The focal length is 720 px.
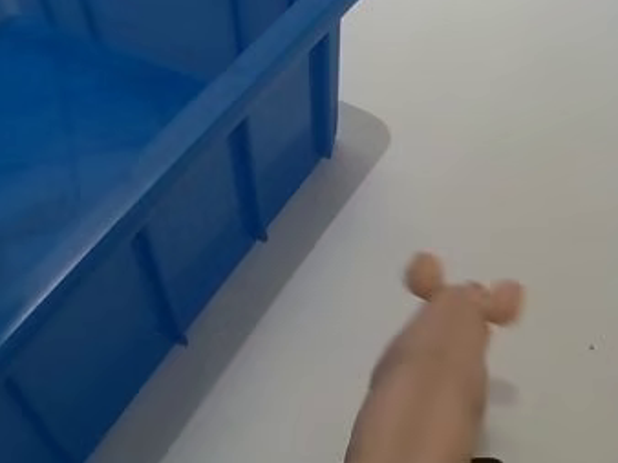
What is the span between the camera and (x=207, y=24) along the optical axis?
10.87 inches

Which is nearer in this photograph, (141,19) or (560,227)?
(560,227)

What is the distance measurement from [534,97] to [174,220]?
176 millimetres

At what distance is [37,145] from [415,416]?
0.186 meters

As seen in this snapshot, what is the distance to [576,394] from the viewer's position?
0.207 metres

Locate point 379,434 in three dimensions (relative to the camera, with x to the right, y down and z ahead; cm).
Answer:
(1.5, 4.5, 15.4)

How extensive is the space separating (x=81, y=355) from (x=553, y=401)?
13.2cm

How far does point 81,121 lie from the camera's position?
0.934ft

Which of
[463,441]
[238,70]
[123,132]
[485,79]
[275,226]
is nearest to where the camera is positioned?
[463,441]

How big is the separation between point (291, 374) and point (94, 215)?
0.262 ft

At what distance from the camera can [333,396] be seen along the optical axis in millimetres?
207

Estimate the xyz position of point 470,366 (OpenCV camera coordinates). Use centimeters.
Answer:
(4.0, 3.3, 17.2)

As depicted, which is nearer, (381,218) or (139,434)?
(139,434)

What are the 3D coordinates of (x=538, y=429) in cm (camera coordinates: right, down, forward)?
(6.6, 5.7, 19.9)

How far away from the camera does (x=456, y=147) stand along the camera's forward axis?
280 mm

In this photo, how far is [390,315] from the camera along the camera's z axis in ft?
0.743

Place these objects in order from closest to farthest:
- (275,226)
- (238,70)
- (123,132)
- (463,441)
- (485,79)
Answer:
(463,441) < (238,70) < (275,226) < (123,132) < (485,79)

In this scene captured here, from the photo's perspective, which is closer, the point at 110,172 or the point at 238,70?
the point at 238,70

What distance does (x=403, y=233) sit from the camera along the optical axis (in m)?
0.250

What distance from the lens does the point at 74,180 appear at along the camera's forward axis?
266 millimetres

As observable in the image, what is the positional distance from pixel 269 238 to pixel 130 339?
70mm

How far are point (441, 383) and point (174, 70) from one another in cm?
18.9

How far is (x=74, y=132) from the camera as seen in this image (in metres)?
0.281
